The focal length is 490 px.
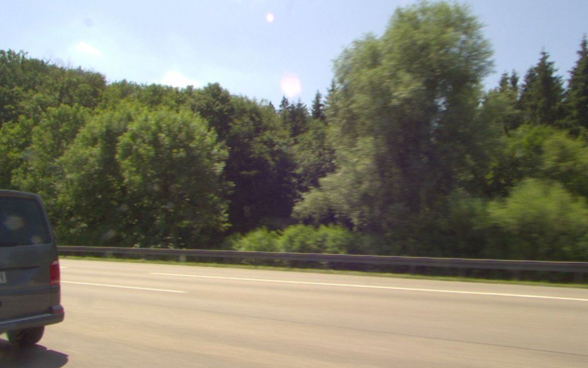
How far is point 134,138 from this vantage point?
113 feet

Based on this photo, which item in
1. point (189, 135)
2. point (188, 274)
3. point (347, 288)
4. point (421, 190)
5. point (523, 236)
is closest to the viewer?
point (347, 288)

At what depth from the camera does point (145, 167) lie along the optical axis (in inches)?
1309

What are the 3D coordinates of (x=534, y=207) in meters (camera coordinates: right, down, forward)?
(10.39, 0.93, 20.48)

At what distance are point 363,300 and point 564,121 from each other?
1674 inches

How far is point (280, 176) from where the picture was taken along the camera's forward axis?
1988 inches

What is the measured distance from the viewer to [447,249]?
2342cm

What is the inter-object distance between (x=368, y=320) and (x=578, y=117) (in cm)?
4626

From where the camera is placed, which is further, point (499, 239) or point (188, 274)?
point (499, 239)

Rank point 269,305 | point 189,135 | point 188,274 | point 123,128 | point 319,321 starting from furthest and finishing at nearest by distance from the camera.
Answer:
point 123,128
point 189,135
point 188,274
point 269,305
point 319,321

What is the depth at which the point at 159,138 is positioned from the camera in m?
33.7

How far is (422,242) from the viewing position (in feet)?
81.1

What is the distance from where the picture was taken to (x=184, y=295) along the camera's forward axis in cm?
1174

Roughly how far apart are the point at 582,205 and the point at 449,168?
7161 millimetres

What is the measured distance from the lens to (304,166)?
4880 cm

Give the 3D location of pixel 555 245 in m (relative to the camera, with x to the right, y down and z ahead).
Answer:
(11.62, 2.58, 20.86)

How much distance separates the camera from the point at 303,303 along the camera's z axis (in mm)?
10189

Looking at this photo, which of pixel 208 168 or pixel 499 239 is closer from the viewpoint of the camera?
pixel 499 239

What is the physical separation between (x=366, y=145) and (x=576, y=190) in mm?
10863

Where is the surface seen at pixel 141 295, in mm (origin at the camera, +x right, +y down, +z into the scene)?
(-3523, 2513, 11621)

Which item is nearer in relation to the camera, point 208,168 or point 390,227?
point 390,227

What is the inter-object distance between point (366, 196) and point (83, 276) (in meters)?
22.0

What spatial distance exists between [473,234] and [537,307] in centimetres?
1446
